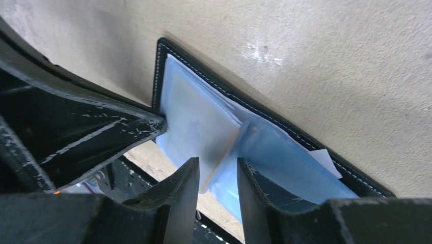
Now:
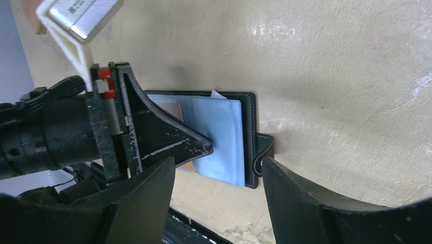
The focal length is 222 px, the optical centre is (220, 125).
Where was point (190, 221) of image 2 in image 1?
[200, 215]
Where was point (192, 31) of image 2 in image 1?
out of view
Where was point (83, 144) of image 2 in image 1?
moved
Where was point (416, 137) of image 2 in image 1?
out of view
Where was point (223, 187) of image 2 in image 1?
hidden
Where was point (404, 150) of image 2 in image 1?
out of view
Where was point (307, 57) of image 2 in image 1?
out of view
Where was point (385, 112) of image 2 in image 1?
out of view
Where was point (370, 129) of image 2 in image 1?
out of view
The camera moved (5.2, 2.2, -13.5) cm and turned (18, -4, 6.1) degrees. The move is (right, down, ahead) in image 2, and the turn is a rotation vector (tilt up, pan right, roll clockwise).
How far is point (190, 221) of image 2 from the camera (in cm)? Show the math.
Match in image 1: (200, 215)
Lens distortion: small
With the camera's turn undone = (200, 215) rotated by (-18, 4, -6.1) degrees = (229, 312)
Disparity in y = 312 − 221 = 91 px
Pixels from centre = 312 − 125 = 187 px
Depth = (focal length × move down − pixels from centre × move ahead) ÷ disparity = (222 × 2.2 − 187 × (-13.5)) ÷ 91 = (488.4 − (-2524.5)) ÷ 91 = 3012.9 ÷ 91 = 33.1 cm
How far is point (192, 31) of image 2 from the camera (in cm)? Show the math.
Match in image 1: out of view, so can't triangulate
Depth ≈ 22.4 cm
